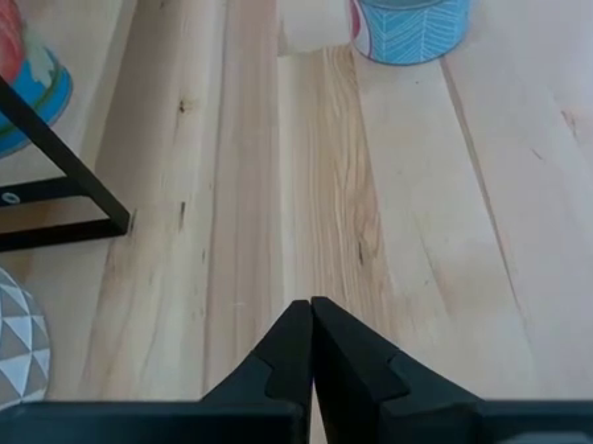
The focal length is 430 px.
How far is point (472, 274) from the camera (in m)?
0.167
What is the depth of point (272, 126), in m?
0.231
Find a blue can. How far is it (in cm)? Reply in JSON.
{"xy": [406, 31], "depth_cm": 21.1}
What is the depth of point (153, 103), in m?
0.263
